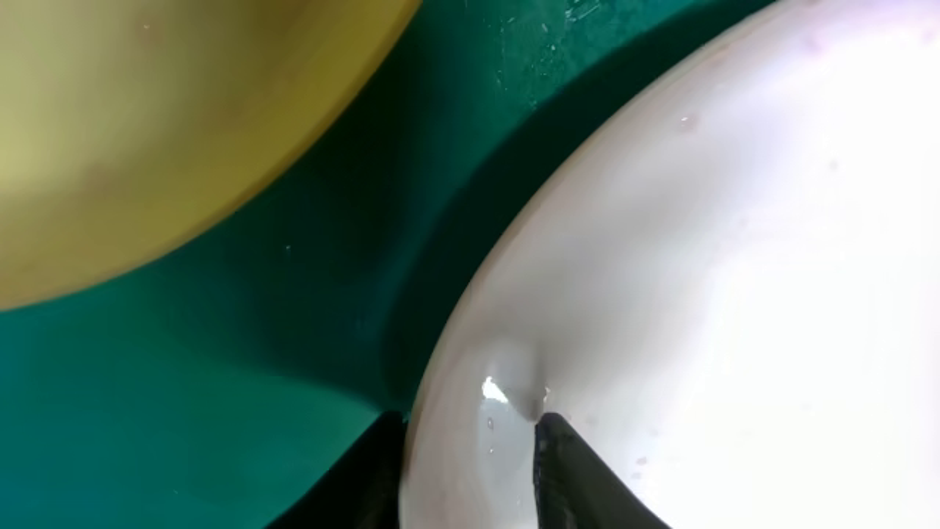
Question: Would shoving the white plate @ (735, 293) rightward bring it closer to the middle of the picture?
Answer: no

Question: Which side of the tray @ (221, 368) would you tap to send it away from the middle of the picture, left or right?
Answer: right

